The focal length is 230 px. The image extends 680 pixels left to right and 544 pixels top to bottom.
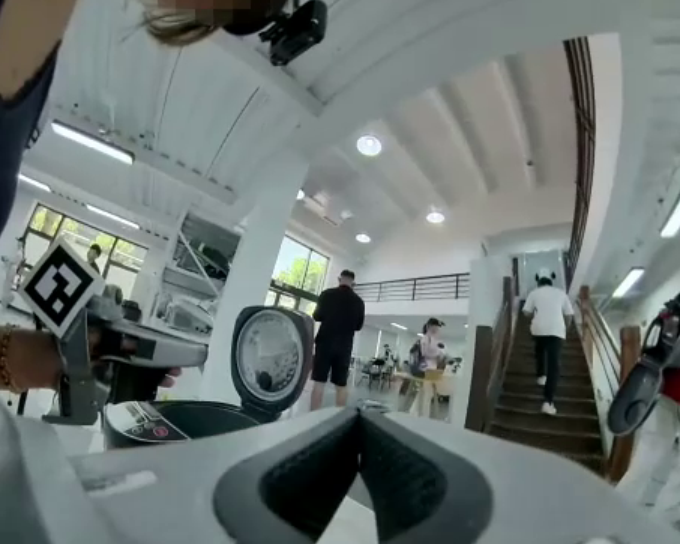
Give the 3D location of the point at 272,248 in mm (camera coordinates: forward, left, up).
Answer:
(1612, 487, 170)

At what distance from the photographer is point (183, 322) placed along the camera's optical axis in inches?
62.17

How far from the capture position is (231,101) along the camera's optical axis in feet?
5.34

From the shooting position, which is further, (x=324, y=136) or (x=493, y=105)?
(x=493, y=105)

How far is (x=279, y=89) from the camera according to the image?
1.35 meters

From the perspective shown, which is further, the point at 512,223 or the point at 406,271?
the point at 406,271

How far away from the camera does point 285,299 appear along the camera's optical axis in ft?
23.08

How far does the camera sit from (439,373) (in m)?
1.79

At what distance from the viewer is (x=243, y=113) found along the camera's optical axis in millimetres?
1749

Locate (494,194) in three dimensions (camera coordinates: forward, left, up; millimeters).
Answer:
(5390, -4273, 2266)

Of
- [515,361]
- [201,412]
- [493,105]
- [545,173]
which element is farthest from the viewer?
[545,173]

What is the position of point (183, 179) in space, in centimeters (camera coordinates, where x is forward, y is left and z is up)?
(251.6, 197.6, 118.6)

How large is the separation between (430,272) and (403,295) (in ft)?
3.65

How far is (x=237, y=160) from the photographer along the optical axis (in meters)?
2.35

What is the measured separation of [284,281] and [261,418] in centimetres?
679.2

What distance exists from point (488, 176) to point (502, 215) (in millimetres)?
1112

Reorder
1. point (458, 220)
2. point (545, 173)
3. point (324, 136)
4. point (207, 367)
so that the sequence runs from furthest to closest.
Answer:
point (458, 220) > point (545, 173) > point (324, 136) > point (207, 367)

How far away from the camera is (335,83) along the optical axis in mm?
1394

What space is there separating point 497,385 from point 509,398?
228 mm

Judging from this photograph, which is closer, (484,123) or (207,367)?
(207,367)

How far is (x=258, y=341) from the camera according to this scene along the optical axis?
0.58 metres

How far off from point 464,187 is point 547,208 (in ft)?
7.33

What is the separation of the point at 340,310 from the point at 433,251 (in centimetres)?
509.6
